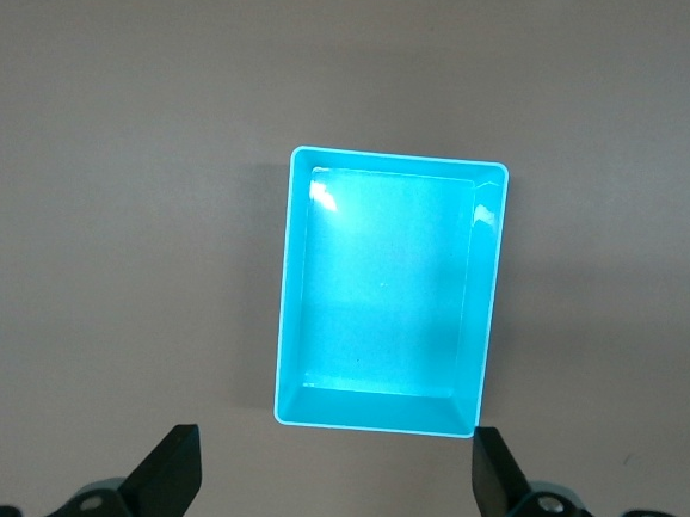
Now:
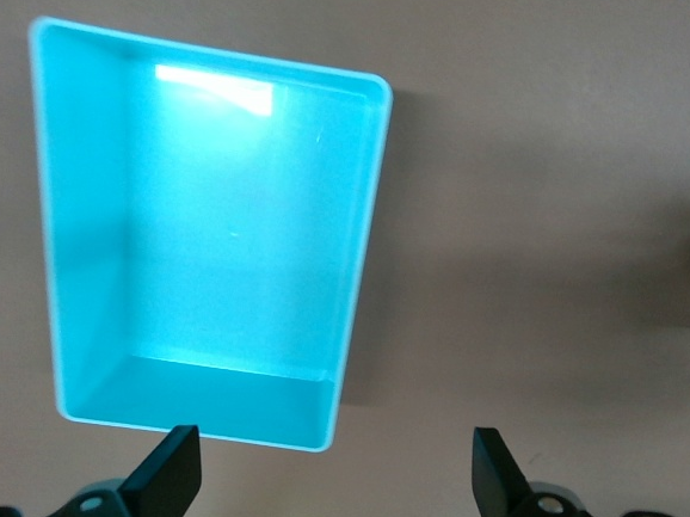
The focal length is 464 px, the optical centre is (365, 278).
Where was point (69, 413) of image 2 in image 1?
[281, 419]
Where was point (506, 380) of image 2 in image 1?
[595, 388]
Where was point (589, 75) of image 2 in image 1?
[622, 157]
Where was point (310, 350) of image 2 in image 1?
[440, 372]
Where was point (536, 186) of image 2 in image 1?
[597, 234]
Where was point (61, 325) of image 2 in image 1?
[282, 348]
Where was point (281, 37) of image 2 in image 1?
[415, 149]
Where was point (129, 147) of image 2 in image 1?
[311, 228]
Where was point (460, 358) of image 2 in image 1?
[556, 371]
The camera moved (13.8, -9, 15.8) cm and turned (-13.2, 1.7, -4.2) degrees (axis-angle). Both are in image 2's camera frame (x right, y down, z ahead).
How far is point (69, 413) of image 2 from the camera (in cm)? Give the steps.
In image 1: (281, 419)
Lens distortion: small
With the camera's turn undone = (281, 419) rotated by (13.2, -1.7, 4.2) degrees = (264, 302)
Disparity in x = 264 - 69 = 195 px
Pixels from centre = 264 - 365 = -101 px
Depth = (focal length · move right - pixels from centre · move ahead) / disparity = (464 · 13.8 - (-101) · 15.8) / 195 = (6403.2 - (-1595.8)) / 195 = 7999 / 195 = 41.0 cm
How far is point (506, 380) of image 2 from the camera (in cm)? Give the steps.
In image 1: (595, 388)
Lens distortion: small
With the camera's turn undone = (595, 388) rotated by (13.2, -1.7, 4.2) degrees = (567, 294)
Disparity in y = 294 - 380 = -86 px
Pixels from centre = 294 - 278 = 16 px
Depth = (focal length · move down - pixels from centre · move ahead) / disparity = (464 · (-9) - 16 · 15.8) / (-86) = (-4176 - 252.8) / (-86) = -4428.8 / (-86) = 51.5 cm
